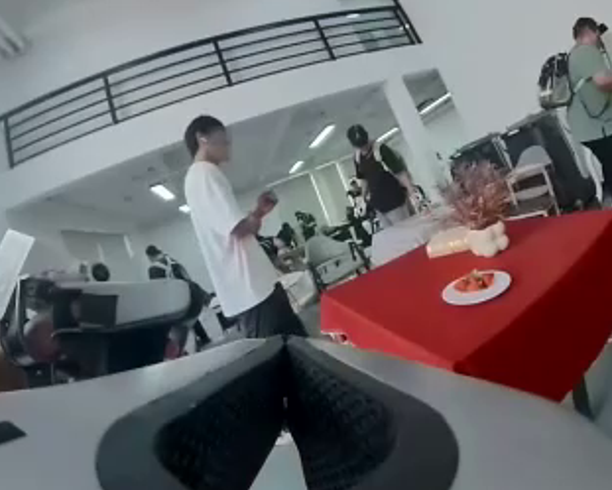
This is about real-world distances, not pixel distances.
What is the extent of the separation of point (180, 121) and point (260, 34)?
1.64m

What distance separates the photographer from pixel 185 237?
5.51m

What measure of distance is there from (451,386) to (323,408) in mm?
40

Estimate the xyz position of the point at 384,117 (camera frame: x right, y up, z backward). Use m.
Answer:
(1.318, 2.068, -4.496)

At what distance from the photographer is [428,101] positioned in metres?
4.47

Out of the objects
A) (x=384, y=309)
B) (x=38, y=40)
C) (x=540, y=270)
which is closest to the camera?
(x=540, y=270)

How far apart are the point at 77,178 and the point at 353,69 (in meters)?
3.66

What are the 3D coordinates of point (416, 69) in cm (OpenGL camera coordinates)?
(160.5, 243.0, -362.0)

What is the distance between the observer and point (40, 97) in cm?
262.7

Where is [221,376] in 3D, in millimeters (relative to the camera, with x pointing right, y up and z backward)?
(-25, -41, -87)

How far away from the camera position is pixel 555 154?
7.326 feet

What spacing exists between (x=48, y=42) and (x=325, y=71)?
3832 millimetres

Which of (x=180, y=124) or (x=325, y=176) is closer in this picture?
(x=180, y=124)

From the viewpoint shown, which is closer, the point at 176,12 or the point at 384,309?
the point at 384,309

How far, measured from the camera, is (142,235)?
207.49 inches

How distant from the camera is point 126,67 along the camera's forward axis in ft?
9.45

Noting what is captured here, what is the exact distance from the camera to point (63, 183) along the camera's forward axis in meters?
2.73

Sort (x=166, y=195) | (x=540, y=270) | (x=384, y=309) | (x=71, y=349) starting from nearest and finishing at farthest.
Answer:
(x=71, y=349), (x=540, y=270), (x=384, y=309), (x=166, y=195)

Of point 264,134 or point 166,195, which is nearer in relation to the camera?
point 264,134

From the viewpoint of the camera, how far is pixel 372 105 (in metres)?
4.17

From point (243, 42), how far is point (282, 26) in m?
0.61

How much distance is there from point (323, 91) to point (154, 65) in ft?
7.11

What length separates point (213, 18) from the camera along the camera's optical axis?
121.33 inches
